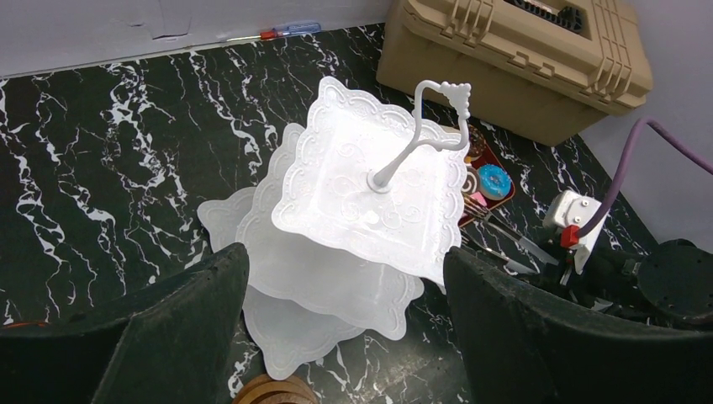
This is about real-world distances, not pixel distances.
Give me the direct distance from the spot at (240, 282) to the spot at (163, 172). 16.9in
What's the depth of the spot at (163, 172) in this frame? 19.8in
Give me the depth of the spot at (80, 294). 16.5in
